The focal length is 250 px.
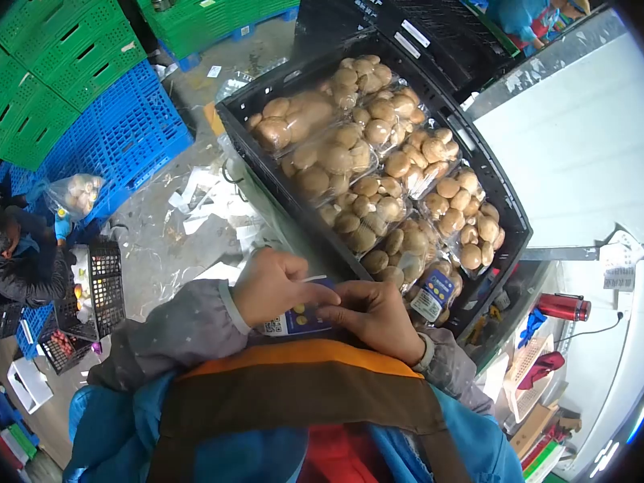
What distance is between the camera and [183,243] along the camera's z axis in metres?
1.158

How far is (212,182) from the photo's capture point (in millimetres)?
1175

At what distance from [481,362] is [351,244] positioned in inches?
22.18

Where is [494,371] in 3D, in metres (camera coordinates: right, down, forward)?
(0.543, 0.405, 0.550)

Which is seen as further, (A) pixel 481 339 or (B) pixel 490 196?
(A) pixel 481 339

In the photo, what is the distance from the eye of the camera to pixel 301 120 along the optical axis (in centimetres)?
41.4

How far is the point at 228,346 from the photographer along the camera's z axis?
0.201 m

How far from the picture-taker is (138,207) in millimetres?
1108

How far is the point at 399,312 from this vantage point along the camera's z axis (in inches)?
9.61

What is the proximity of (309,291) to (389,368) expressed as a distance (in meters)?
0.113

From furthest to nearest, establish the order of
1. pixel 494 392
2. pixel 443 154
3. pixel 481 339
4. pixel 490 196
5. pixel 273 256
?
pixel 481 339, pixel 494 392, pixel 490 196, pixel 443 154, pixel 273 256

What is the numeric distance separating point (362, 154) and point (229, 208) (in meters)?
0.966

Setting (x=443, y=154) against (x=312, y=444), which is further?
(x=443, y=154)

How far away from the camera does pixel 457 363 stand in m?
0.231

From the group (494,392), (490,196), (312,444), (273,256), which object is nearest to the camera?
(312,444)

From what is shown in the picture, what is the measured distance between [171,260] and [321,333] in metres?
1.198

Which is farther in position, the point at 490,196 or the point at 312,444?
the point at 490,196

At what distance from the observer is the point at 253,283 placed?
0.230 meters

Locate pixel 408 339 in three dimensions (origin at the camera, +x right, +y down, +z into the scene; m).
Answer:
(0.091, 0.103, 0.235)

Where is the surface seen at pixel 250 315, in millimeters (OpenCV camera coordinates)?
(-68, 72, 226)

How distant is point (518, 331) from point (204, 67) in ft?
6.945

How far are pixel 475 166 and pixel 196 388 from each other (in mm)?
623

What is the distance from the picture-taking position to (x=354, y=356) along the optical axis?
219 millimetres
